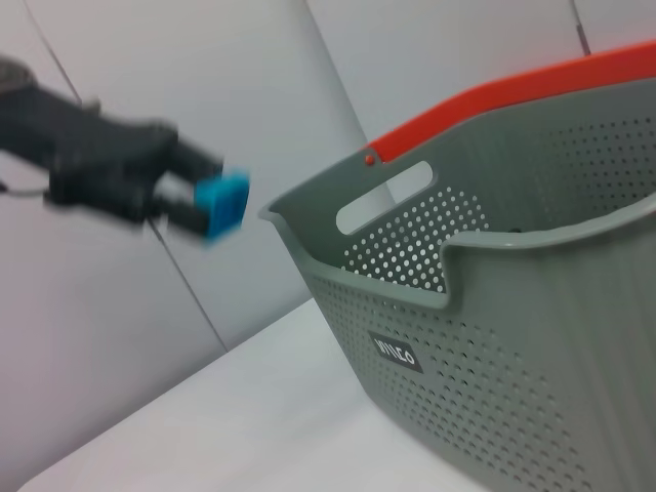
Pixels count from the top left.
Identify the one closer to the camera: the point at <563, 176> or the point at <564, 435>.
the point at <564, 435>

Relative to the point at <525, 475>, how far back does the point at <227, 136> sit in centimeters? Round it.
46 cm

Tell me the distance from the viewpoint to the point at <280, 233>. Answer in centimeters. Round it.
47 cm

